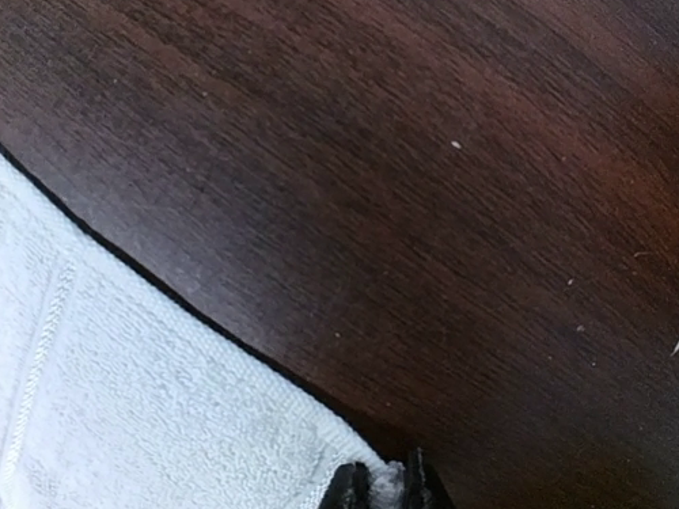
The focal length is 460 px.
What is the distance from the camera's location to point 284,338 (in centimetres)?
9.0

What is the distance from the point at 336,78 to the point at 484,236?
1.60 inches

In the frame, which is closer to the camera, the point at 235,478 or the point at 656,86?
the point at 656,86

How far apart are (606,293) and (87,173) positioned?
112 mm

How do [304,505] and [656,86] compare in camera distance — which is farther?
[304,505]

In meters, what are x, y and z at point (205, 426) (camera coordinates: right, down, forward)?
(-0.030, 0.038, 0.094)

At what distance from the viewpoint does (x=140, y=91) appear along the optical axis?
83 millimetres

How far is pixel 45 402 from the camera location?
0.317 ft

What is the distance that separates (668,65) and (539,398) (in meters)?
0.078

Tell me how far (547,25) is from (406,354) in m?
0.072

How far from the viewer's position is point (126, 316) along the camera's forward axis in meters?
0.091

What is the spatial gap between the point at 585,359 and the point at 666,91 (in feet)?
0.200

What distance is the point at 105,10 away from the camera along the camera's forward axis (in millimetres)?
80

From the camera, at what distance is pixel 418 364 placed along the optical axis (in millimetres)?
90

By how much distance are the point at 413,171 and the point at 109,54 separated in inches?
2.65

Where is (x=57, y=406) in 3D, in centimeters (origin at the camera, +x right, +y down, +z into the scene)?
(-7.1, 3.8, 9.6)

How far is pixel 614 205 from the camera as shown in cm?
8.1

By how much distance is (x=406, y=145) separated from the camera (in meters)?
0.082

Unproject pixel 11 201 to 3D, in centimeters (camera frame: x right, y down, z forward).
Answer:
(-7.7, -1.1, 8.9)

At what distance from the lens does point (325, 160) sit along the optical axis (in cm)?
8.3
